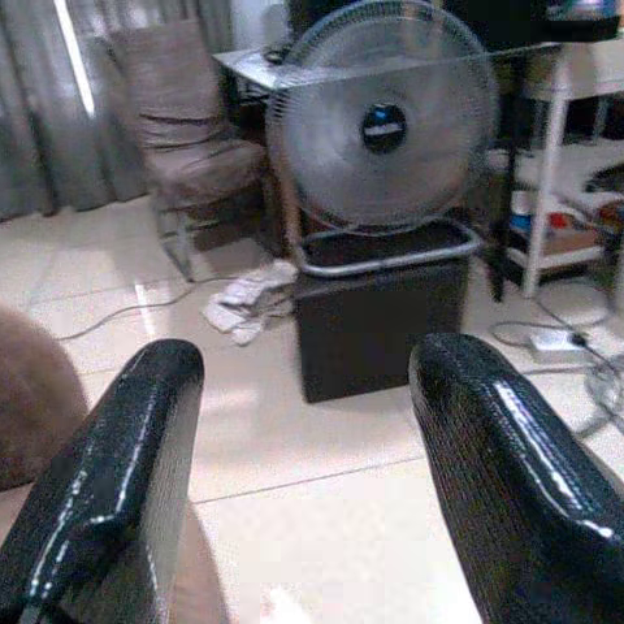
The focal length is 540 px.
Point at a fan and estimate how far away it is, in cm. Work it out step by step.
Location: (382, 111)
Opposite edges: (270, 151), (496, 83)
Apparent size = sqrt((496 - 270)^2 + (151 - 83)^2) = 236 px
True size: about 44.4 cm
Distance from the camera = focal length * true size / apparent size = 540 * 44.4 / 236 = 101.6 cm
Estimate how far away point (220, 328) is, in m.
1.557
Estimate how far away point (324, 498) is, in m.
1.029
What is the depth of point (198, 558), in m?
0.595
